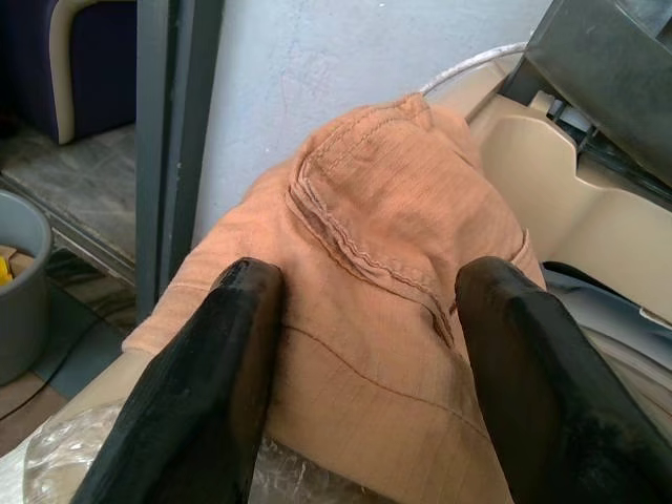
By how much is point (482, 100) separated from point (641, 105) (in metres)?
0.082

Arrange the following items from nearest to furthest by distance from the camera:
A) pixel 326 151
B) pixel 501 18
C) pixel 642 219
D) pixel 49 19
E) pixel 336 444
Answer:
1. pixel 336 444
2. pixel 326 151
3. pixel 642 219
4. pixel 501 18
5. pixel 49 19

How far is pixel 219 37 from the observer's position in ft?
1.778

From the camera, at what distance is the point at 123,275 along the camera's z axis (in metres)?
1.140

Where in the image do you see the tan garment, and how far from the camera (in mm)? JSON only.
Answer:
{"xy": [389, 285], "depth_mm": 103}

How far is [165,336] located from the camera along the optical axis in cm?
8.9

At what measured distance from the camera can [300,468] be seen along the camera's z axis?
8.2 cm

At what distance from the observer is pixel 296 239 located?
0.332ft

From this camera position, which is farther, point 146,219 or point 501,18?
point 146,219

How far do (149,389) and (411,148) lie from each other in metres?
0.089

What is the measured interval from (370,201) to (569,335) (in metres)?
0.059

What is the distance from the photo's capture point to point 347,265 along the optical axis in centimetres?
10.2

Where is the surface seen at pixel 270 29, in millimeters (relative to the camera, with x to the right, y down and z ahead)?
(-78, -261, 514)

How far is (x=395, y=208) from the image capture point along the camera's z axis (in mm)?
113

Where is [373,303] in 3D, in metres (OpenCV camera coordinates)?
(0.009, 0.014, 0.100)

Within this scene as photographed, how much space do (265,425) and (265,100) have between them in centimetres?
53.5

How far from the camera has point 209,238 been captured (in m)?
0.109

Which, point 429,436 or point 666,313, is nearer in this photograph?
point 429,436
